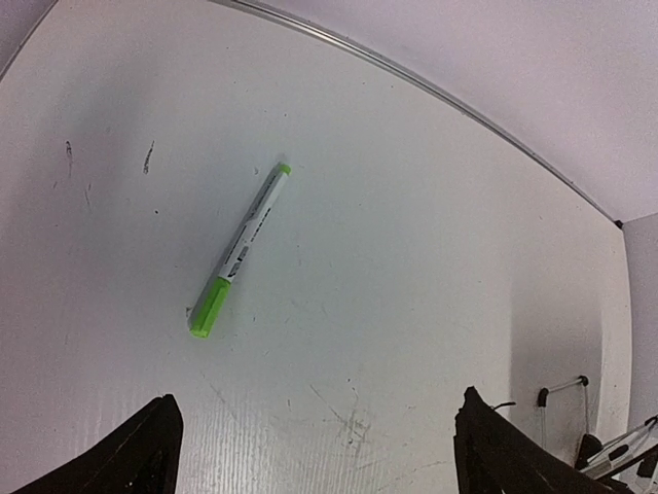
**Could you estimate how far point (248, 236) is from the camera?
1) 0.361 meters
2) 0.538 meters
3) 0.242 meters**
3) 0.242 meters

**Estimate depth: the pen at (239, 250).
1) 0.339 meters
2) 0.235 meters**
2) 0.235 meters

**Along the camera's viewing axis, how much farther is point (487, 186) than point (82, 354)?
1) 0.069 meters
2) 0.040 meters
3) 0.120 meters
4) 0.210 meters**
4) 0.210 meters

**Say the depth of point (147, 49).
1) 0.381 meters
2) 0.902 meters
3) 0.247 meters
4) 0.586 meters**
3) 0.247 meters

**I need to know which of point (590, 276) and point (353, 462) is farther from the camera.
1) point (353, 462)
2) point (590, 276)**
2) point (590, 276)

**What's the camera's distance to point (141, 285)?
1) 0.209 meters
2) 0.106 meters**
1) 0.209 meters

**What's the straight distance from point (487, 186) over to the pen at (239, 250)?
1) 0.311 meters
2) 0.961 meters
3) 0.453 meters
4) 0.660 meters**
1) 0.311 meters

